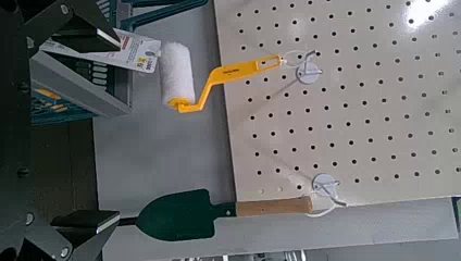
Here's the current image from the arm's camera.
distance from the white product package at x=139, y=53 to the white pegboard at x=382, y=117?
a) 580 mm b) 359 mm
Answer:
b
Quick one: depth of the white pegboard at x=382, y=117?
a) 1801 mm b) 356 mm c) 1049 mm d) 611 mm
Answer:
b
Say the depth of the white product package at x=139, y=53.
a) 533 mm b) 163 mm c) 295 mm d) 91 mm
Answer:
c
